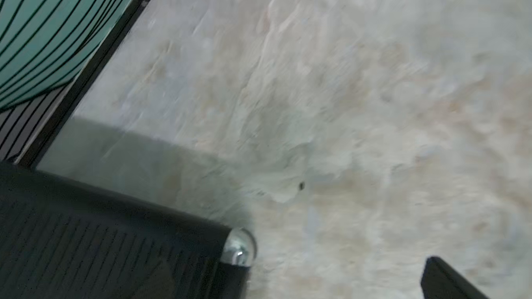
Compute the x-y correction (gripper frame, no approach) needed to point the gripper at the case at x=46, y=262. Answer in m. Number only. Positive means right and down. [-0.127, 0.035]
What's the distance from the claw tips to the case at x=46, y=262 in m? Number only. 0.134
